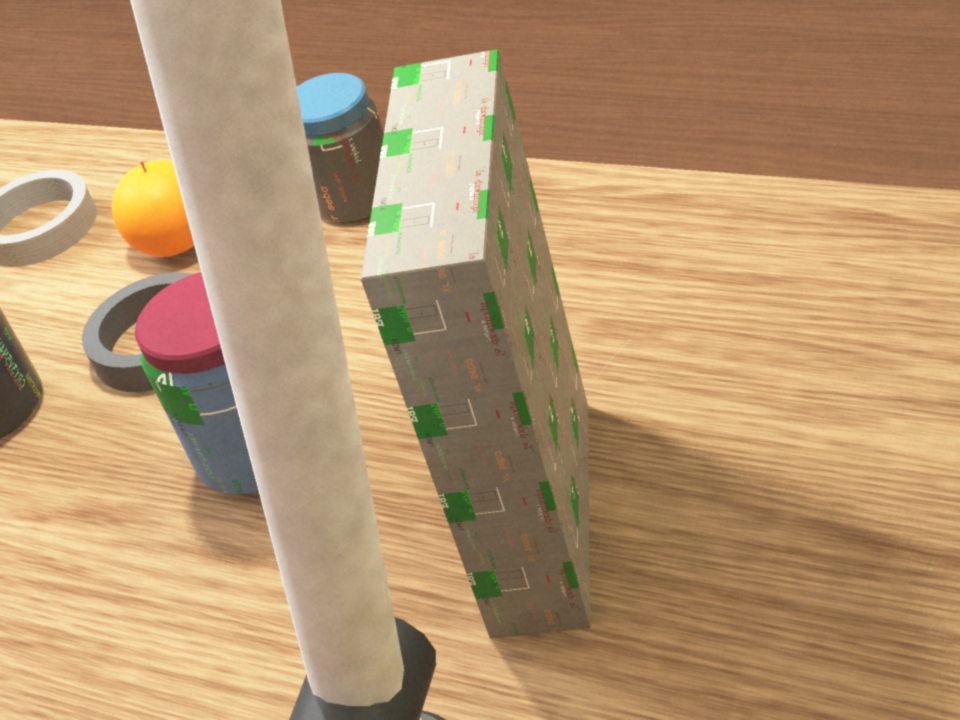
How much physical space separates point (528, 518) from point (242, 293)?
0.30 metres

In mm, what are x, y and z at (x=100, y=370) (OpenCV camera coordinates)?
(-265, 7, 1071)

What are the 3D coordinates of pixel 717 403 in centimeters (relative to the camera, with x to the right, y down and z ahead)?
(14.5, 2.6, 93.4)

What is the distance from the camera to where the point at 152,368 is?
3.000 ft

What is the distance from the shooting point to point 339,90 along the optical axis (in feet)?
3.67

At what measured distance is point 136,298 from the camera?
1.12 metres

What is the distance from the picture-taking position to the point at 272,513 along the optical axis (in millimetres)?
597

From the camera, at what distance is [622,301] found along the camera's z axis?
1024 mm

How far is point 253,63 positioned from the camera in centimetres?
45.3

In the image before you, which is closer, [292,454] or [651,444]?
[292,454]

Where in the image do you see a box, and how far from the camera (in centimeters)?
(482,342), 69.3 centimeters

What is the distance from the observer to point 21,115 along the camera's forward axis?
2706mm

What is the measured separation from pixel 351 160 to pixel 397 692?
0.52 meters

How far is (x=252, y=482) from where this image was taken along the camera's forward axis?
37.56 inches

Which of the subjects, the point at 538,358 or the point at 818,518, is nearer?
the point at 538,358

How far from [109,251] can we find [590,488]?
0.50 metres

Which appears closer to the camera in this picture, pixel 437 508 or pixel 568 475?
pixel 568 475

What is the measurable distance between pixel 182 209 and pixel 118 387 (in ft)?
0.50
